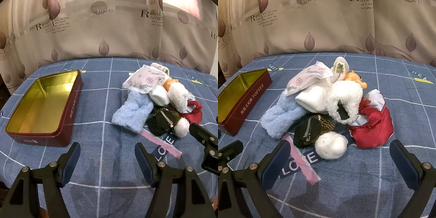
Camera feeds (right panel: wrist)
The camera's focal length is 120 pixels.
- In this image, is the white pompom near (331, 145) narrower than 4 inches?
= yes
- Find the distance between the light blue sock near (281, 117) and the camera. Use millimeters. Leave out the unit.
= 192
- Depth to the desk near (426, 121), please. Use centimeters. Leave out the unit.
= 20.8
